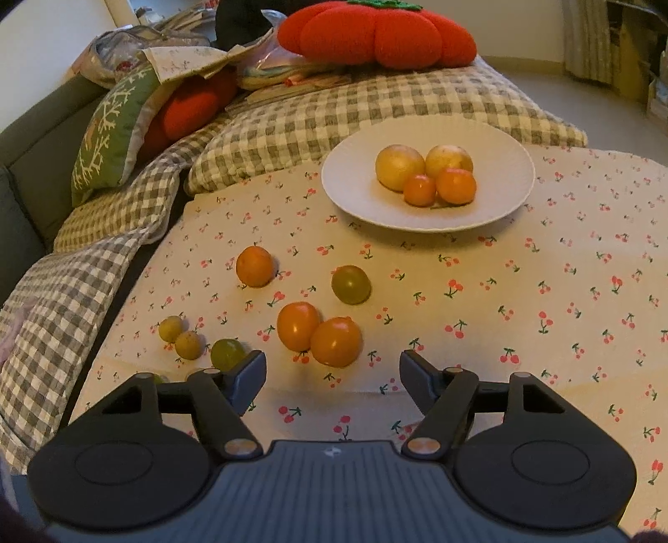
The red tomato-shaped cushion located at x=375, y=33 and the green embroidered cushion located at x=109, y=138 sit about 19.4 in from each other.
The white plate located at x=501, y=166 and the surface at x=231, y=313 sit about 11.7 in from each other.
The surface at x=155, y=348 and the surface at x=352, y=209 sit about 9.5 in from each other.
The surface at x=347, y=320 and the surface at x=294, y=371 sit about 2.2 in from each other.
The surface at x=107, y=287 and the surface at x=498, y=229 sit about 18.0 in from each other.
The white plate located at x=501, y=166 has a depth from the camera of 10.1 in.
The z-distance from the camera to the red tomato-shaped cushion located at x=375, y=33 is 13.9 in.
